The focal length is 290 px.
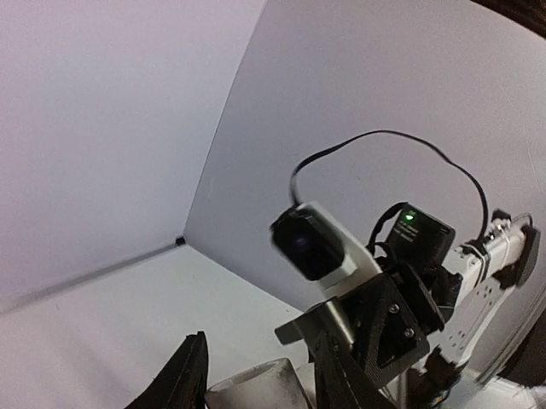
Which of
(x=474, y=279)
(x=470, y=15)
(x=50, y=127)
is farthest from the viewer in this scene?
(x=470, y=15)

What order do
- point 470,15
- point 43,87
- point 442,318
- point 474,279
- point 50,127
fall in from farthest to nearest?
point 470,15 → point 50,127 → point 43,87 → point 474,279 → point 442,318

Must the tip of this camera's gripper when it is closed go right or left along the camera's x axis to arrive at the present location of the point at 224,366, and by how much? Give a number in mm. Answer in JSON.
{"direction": "left", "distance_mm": 77}

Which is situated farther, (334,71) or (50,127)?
(334,71)

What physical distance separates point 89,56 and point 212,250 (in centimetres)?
64.4

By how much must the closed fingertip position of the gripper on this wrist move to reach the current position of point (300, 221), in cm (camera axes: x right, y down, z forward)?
(2.3, -3.6, 10.3)

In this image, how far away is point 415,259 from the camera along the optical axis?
0.259 meters

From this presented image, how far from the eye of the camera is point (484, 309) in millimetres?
416

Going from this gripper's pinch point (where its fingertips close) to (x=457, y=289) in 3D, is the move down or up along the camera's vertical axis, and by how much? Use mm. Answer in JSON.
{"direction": "down", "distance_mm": 51}

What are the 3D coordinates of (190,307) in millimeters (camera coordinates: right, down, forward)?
(-169, 242, 607)

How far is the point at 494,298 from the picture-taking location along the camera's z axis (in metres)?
0.406

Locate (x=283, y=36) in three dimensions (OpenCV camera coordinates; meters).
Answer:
(0.049, -0.451, 0.717)

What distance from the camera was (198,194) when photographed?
879mm

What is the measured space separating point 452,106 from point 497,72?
0.549 feet

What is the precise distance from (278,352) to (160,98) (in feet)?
1.994

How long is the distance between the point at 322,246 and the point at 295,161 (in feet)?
1.860

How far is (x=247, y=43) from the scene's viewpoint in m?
0.758

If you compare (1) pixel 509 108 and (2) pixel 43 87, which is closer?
(2) pixel 43 87

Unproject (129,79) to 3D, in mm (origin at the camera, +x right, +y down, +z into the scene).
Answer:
(-263, -231, 485)

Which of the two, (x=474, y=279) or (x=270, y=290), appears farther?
(x=270, y=290)

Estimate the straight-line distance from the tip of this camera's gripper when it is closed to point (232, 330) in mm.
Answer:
547

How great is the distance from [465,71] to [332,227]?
0.643 metres

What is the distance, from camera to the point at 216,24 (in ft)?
2.008

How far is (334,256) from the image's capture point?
0.197 meters

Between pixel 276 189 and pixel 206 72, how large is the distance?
36.0cm

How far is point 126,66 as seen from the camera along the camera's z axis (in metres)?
0.464

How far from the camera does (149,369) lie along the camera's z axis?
1.332 feet
